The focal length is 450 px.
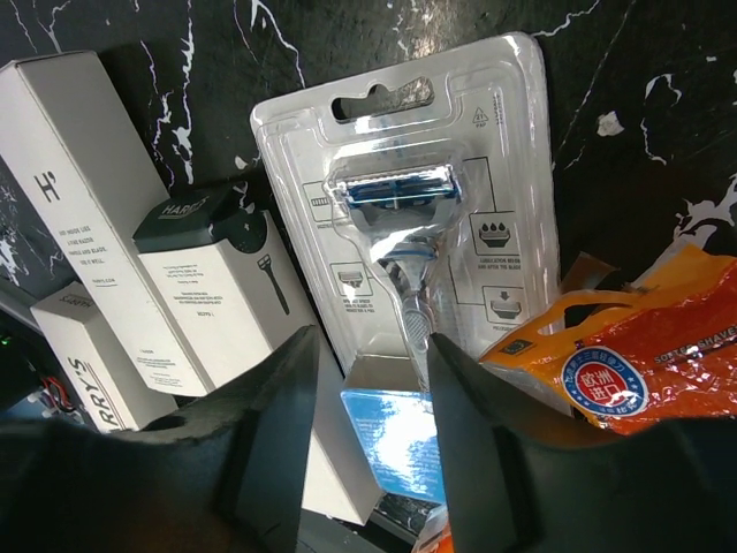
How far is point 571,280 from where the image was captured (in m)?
0.15

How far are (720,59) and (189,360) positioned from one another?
8.89 inches

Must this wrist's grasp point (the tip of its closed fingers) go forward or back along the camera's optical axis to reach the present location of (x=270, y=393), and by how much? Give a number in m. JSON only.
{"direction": "back", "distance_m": 0.060}

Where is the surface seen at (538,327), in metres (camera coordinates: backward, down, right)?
(-0.131, 0.014, 0.048)

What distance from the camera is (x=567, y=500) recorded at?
0.05 meters

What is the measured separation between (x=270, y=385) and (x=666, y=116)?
0.12 metres

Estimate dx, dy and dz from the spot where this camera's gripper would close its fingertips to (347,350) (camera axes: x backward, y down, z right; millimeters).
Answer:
(-68, 14, -11)

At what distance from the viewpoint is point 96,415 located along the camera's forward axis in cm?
33.0

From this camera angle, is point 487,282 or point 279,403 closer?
point 279,403

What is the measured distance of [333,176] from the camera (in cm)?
16.3

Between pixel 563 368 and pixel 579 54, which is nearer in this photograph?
pixel 579 54

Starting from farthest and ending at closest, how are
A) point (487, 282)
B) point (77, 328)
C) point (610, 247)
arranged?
point (77, 328), point (487, 282), point (610, 247)

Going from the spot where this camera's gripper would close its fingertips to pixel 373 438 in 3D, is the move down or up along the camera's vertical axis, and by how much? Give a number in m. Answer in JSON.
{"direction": "down", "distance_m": 0.052}

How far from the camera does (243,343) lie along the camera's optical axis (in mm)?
190

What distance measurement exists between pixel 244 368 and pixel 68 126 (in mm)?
121

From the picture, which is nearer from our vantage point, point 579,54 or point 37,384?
point 579,54

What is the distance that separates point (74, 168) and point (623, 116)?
0.20 meters

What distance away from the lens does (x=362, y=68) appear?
0.14 meters

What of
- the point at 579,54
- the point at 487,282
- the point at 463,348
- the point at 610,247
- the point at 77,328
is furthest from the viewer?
the point at 77,328

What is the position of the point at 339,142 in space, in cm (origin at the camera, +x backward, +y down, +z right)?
(-15.9, -4.9, -1.2)

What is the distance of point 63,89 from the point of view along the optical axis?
0.17 meters

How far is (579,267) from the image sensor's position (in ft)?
0.48

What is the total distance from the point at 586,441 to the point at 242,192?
0.17 meters

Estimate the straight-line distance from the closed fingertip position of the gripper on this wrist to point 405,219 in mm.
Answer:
42

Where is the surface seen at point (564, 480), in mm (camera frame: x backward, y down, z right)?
(-46, 21, 20)

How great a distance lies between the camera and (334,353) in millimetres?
225

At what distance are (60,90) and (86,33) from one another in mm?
33
